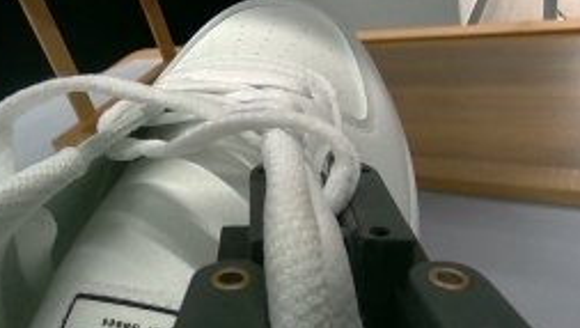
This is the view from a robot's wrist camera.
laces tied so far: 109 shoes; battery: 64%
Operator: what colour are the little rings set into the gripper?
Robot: the little rings are a brassy gold colour.
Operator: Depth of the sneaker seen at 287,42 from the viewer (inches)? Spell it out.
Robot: Seven inches
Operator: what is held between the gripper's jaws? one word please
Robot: shoelace
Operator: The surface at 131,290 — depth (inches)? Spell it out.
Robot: Four inches
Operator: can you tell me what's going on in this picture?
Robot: a dark gripper is holding the lace of a white shoe, with some wooden pieces in the background.
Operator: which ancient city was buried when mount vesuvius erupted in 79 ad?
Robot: pompeii was buried by the eruption of mount vesuvius.
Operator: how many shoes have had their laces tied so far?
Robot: 109 shoes
